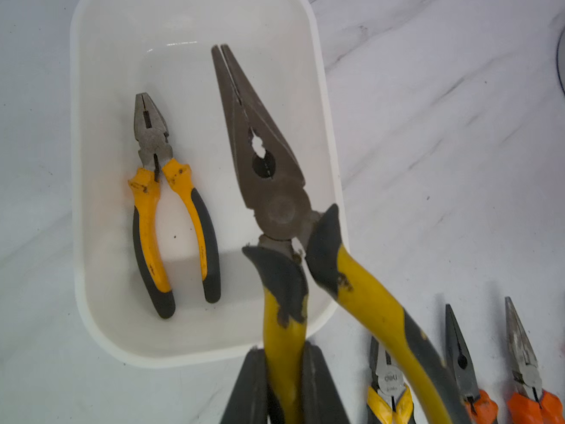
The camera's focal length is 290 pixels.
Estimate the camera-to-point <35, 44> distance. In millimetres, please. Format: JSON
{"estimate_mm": 236}

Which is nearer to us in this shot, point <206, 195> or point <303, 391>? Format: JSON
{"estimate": "point <303, 391>"}

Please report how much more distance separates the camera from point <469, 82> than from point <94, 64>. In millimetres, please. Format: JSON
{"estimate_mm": 85}

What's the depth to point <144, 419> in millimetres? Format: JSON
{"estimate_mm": 222}

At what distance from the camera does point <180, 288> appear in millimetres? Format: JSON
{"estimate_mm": 231}

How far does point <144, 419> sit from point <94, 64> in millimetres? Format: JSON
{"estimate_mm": 246}

